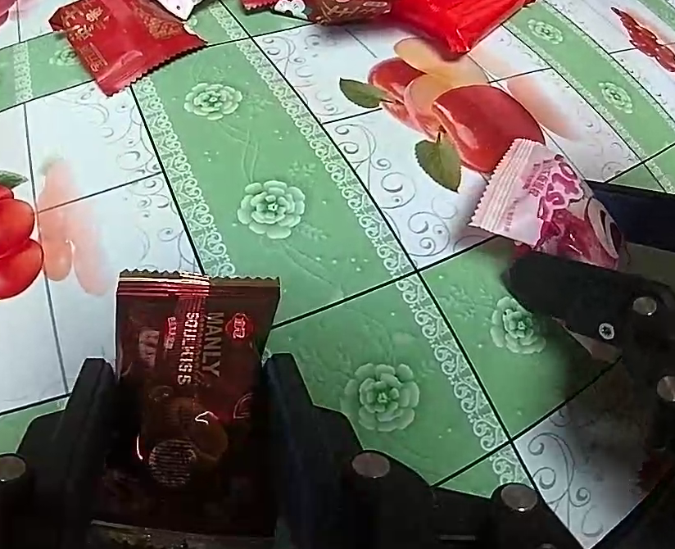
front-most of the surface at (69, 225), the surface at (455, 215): The surface at (69, 225)
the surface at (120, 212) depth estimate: 15.1 centimeters
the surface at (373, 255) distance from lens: 15.6 centimeters
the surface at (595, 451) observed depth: 13.1 centimeters
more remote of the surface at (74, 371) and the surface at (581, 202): The surface at (581, 202)
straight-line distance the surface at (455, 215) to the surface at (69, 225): 12.9 centimeters
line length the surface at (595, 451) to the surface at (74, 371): 15.3 centimeters
